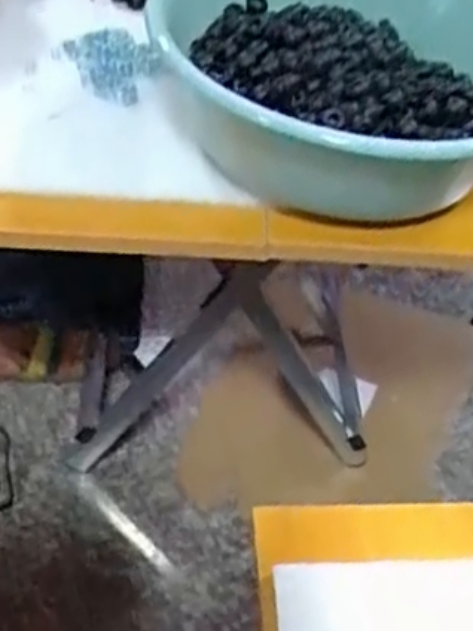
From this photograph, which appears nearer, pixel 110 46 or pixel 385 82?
pixel 385 82

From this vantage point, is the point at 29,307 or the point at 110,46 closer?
the point at 110,46

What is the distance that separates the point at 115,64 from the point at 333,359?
65.1cm

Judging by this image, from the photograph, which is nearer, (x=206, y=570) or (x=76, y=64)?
(x=76, y=64)

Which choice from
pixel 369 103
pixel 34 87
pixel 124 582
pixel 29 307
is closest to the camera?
pixel 369 103

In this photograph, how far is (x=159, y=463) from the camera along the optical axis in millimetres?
1111

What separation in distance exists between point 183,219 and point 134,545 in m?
0.525

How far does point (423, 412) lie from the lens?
4.237 feet

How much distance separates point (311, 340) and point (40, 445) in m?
0.432

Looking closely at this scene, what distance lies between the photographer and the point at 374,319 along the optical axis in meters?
1.315

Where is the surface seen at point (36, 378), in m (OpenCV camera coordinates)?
(-0.269, 0.086, 1.184)

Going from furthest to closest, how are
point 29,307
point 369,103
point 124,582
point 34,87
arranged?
point 29,307
point 124,582
point 34,87
point 369,103

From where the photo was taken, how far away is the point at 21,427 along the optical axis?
110.8 cm

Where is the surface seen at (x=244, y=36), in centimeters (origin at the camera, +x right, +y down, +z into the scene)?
(0.6, -21.0, 67.6)

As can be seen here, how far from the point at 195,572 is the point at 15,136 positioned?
20.74 inches

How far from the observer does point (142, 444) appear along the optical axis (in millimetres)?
1132

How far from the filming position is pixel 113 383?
41.76 inches

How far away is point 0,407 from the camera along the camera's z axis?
115.4 cm

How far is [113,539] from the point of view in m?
1.029

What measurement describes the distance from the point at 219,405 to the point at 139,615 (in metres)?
0.311

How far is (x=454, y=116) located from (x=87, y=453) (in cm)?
61.6

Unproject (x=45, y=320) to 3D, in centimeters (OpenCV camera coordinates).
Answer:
(-24.3, 0.7, 112.6)

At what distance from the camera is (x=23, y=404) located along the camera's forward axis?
1.181m
